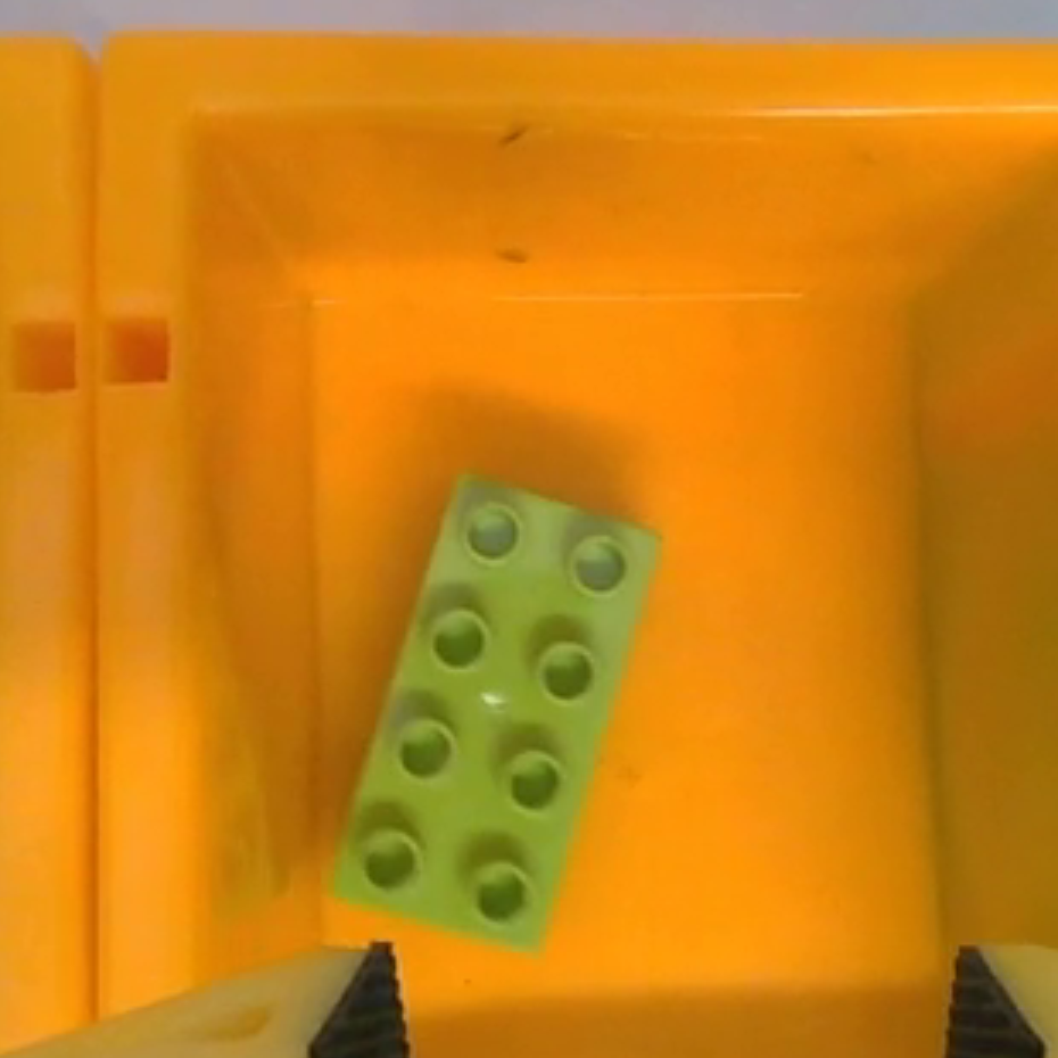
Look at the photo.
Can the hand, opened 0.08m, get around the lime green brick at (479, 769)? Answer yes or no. yes
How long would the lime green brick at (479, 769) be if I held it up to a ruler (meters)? around 0.062m
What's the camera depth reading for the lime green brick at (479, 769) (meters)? around 0.192m
